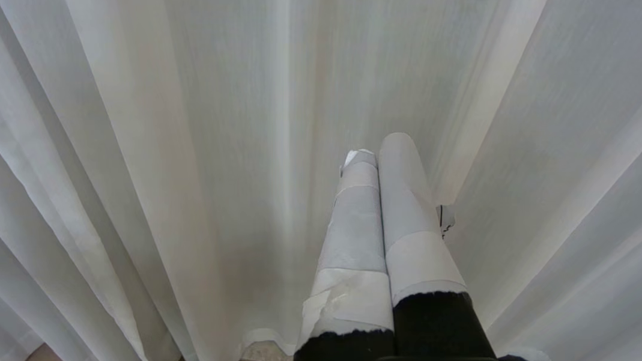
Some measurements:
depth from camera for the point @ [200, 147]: 29.5 cm
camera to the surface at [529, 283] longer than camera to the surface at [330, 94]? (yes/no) Yes
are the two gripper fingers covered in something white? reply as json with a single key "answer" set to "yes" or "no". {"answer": "yes"}
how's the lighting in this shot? soft and a bit dim
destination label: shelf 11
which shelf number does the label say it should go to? shelf 11
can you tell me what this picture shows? two white-wrapped gripper fingers with black material at their base, reaching toward a pale, sheer curtain hanging in folds.
